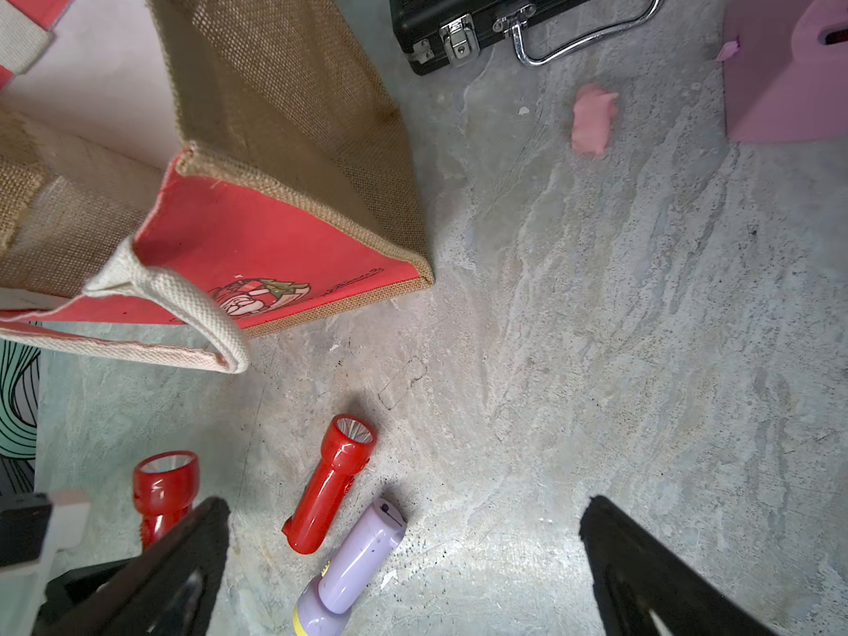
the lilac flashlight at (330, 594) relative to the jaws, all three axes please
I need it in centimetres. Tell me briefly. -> Head 5.7 cm left, 24.2 cm down and 10.7 cm forward.
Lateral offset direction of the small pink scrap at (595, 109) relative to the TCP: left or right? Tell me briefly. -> Right, I think.
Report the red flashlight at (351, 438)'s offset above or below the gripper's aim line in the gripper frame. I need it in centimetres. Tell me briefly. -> Move the gripper 13.7 cm down.
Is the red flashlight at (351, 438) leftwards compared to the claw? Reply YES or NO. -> YES.
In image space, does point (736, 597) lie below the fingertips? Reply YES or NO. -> YES.
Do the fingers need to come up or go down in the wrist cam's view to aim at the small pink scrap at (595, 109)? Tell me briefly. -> Up, in its own frame.
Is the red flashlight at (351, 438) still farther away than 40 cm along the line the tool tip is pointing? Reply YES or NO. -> NO.
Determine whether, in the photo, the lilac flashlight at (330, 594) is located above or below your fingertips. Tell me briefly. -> The lilac flashlight at (330, 594) appears below the fingertips in the photo.
